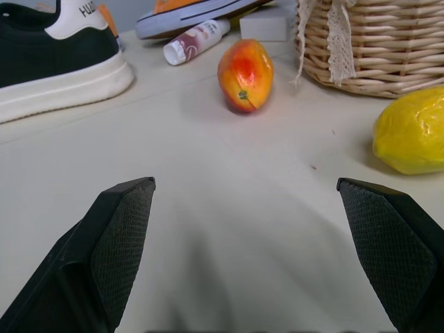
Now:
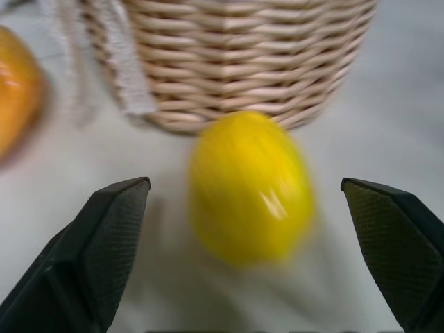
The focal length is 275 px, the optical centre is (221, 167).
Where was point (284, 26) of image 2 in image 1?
out of view
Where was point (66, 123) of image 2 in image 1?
[282, 93]
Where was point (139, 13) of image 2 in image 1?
[356, 15]
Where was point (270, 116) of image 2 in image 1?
[436, 78]
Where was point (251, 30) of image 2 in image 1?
[434, 14]
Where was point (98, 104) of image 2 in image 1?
[298, 83]
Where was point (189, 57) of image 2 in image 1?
[384, 38]
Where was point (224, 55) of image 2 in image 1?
[412, 33]
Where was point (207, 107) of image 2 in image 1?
[388, 73]
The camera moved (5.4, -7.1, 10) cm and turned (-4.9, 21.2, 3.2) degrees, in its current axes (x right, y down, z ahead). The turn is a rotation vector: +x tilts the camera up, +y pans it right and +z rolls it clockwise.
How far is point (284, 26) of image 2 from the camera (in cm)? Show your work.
Match in image 1: out of view, so can't triangulate
Depth by eye ≈ 12.5 cm
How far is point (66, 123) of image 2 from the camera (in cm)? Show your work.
Match in image 1: (282, 93)
Lens distortion: small
Corrected for the turn = (282, 93) rotated by (4.9, -21.2, -3.2) degrees = (174, 67)
Shift in x = 174 − 66 = 108 px
Pixels from centre = 174 − 221 = -47 px
Depth = (focal length × move right − pixels from centre × move ahead) ÷ shift = (275 × 5.4 − (-47) × 10) ÷ 108 = (1485 − (-470)) ÷ 108 = 1955 ÷ 108 = 18.1 cm
